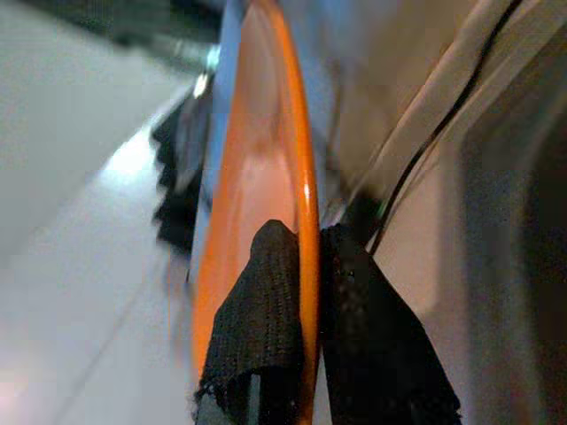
Prompt: Say the depth of pixel (415, 112).
Response: approximately 34.1 centimetres

Prompt: Say the depth of pixel (435, 243).
Response: approximately 26.5 centimetres

Prompt: Say the depth of pixel (309, 221).
Response: approximately 7.8 centimetres

Prompt: Say the depth of pixel (459, 299).
Response: approximately 20.8 centimetres

Prompt: Say the depth of pixel (446, 303).
Response: approximately 21.9 centimetres

